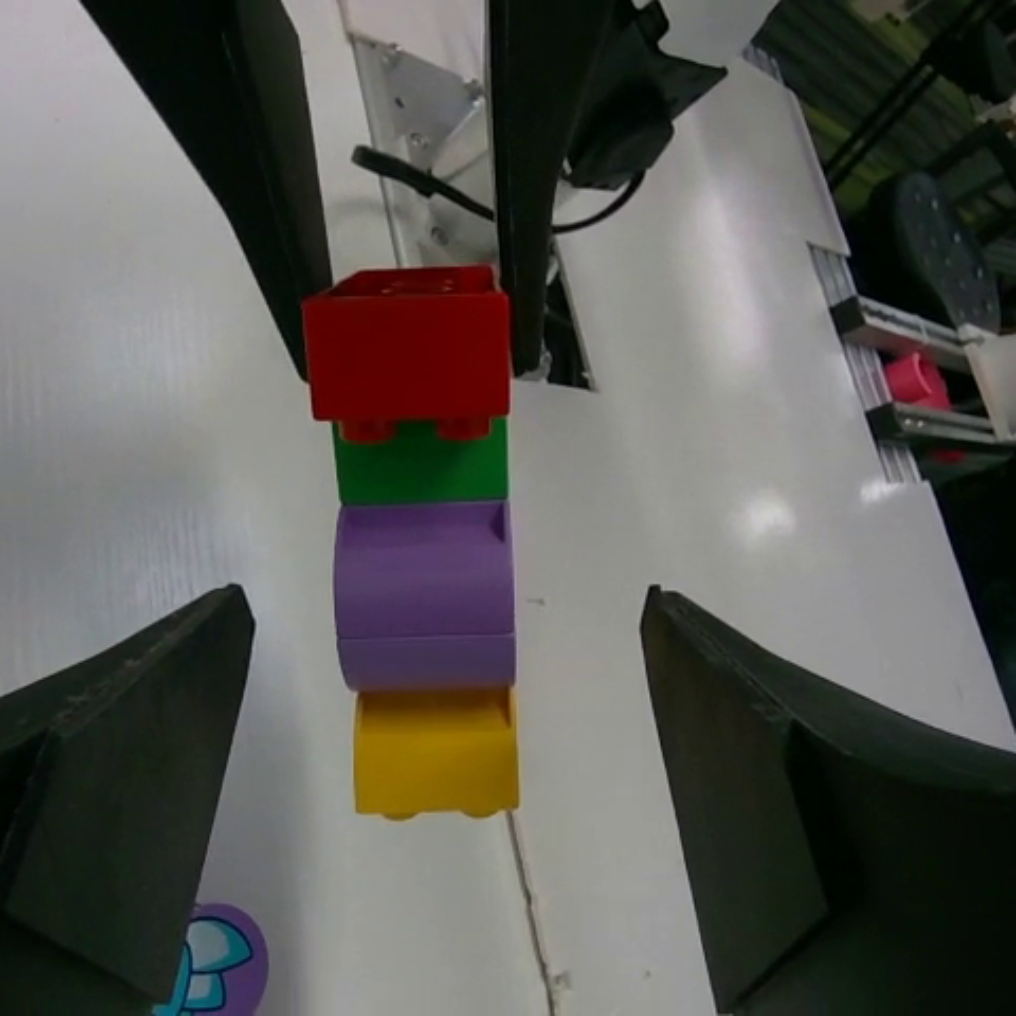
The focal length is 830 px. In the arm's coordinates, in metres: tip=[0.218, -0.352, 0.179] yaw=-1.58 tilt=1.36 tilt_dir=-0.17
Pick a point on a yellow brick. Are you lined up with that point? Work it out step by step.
Yellow brick: pixel (432, 750)
Where the gripper would land, going straight down: (442, 612)
Gap right in the image ≈ 0.010 m
Gap up in the image ≈ -0.021 m
Image right, in the arm's axes = (cos(yaw), sin(yaw)) = (cos(-1.58), sin(-1.58)) = (-0.009, -1.000)
Image up, in the arm's axes = (-sin(yaw), cos(yaw)) = (1.000, -0.009)
Move = gap right × image right + gap up × image up = 0.010 × (-0.009, -1.000) + (-0.021) × (1.000, -0.009) = (-0.021, -0.010) m
New position = tip + move = (0.218, -0.352) + (-0.021, -0.010) = (0.197, -0.362) m
Distance to move = √((-0.021)² + (-0.010)²) = 0.023 m
Lined up (within 0.02 m)? 0.023 ≥ 0.02, so no
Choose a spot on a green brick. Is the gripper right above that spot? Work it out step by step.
Green brick: pixel (418, 466)
Where the gripper would land, going straight down: (442, 612)
Gap right in the image ≈ -0.009 m
Gap up in the image ≈ 0.025 m
Image right, in the arm's axes = (cos(yaw), sin(yaw)) = (cos(-1.58), sin(-1.58)) = (-0.009, -1.000)
Image up, in the arm's axes = (-sin(yaw), cos(yaw)) = (1.000, -0.009)
Move = gap right × image right + gap up × image up = -0.009 × (-0.009, -1.000) + 0.025 × (1.000, -0.009) = (0.025, 0.009) m
New position = tip + move = (0.218, -0.352) + (0.025, 0.009) = (0.243, -0.343) m
Distance to move = √(0.025² + 0.009²) = 0.027 m
Lined up (within 0.02 m)? 0.027 ≥ 0.02, so no
